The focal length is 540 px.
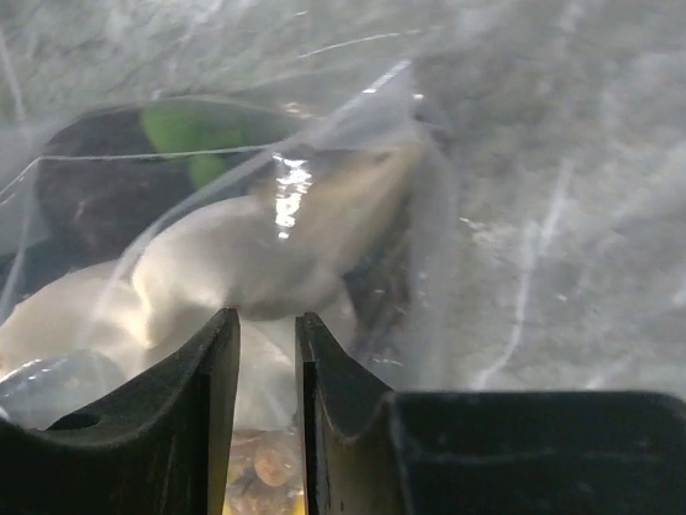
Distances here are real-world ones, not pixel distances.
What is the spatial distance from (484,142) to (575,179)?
0.029m

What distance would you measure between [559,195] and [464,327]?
0.201ft

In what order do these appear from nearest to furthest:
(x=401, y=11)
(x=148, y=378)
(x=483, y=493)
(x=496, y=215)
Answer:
(x=483, y=493) < (x=148, y=378) < (x=401, y=11) < (x=496, y=215)

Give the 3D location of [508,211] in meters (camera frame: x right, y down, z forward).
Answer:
(0.054, -0.015, 0.182)

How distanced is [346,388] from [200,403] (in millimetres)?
24

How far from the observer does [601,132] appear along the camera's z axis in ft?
0.531

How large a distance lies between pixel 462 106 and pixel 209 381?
12.0 centimetres

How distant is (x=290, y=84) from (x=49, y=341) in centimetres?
12.2

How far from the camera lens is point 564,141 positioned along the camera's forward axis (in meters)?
0.166

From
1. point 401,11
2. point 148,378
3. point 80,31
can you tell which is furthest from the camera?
point 80,31

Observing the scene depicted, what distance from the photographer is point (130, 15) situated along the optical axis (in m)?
0.195

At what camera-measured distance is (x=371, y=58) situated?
17.3 centimetres

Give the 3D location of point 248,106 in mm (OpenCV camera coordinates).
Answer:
(-35, -56, 196)

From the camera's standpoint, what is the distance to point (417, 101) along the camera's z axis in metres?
0.175

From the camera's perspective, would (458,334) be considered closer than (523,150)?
No

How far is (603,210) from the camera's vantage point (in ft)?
0.563

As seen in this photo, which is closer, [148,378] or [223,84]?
[148,378]

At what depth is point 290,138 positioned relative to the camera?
7.73 inches

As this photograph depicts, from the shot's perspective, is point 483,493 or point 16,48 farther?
point 16,48

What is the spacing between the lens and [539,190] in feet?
0.576

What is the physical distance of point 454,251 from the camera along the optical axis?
19.6 centimetres

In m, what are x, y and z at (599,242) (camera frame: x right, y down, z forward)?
(0.080, -0.005, 0.177)

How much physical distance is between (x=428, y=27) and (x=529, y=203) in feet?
0.209
